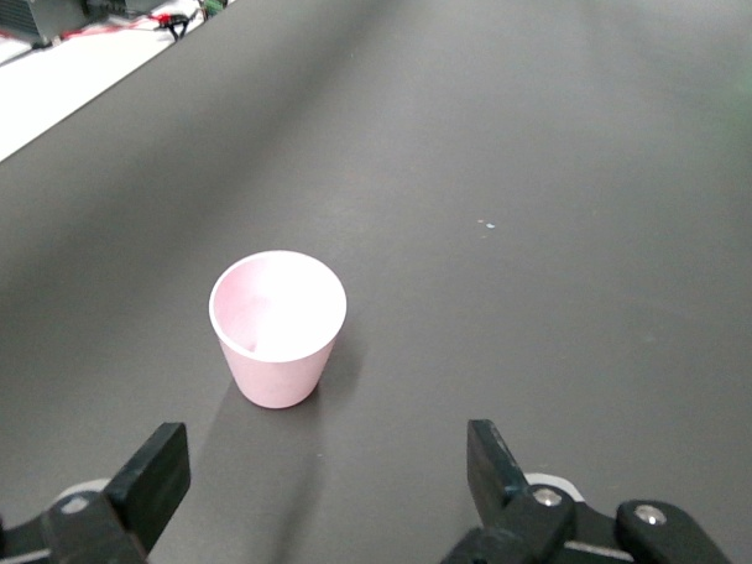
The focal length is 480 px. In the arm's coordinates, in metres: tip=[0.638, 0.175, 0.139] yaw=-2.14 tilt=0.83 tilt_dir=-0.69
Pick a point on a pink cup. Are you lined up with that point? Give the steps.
Pink cup: at (277, 303)
Going straight down, the gripper lands at: (313, 546)
Error right in the image ≈ -0.032 m
Error up in the image ≈ 0.132 m
Image right, in the arm's axes = (cos(yaw), sin(yaw)) = (cos(-2.14), sin(-2.14)) = (-0.539, -0.842)
Image up, in the arm's axes = (-sin(yaw), cos(yaw)) = (0.842, -0.539)
Move = error right × image right + error up × image up = -0.032 × (-0.539, -0.842) + 0.132 × (0.842, -0.539) = (0.128, -0.044) m
New position = tip + move = (0.638, 0.175) + (0.128, -0.044) = (0.766, 0.131) m
Length of the move = √(0.128² + (-0.044)²) = 0.135 m
Lined up (within 0.02 m)? 0.135 ≥ 0.02, so no
